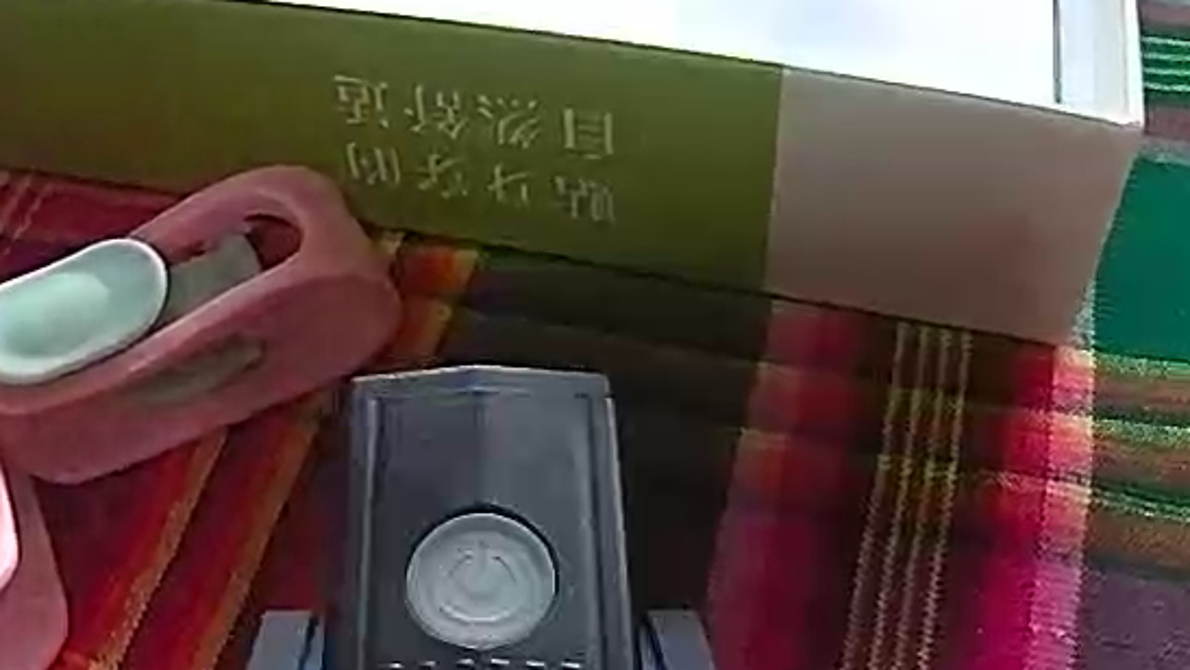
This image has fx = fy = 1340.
what depth is the shallow green-rimmed box at pixel x=879, y=103 at
Roughly 12.8 centimeters
The round power button width?
Roughly 1.3 centimeters
In this picture, how far from the camera is the round power button?
Roughly 11.3 centimeters
